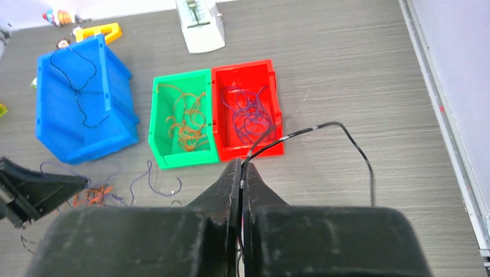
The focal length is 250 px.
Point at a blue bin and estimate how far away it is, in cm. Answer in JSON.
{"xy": [80, 137], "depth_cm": 56.1}
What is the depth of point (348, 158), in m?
0.468
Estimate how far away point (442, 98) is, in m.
0.478
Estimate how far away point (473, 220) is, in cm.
40.1
